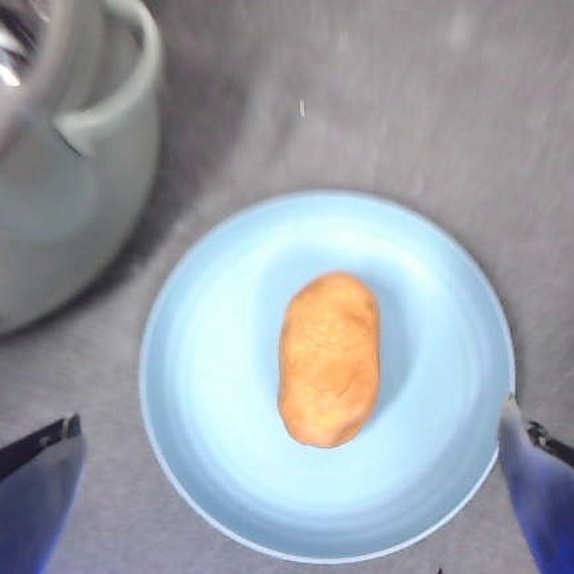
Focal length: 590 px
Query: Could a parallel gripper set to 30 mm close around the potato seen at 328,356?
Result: no
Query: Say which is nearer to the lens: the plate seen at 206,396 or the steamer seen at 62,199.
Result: That's the steamer.
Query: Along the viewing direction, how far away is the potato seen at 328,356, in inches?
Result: Its depth is about 11.2 in.
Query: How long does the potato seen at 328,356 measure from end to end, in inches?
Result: Roughly 3.5 in.
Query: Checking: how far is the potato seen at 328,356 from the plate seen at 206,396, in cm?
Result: Roughly 8.9 cm.
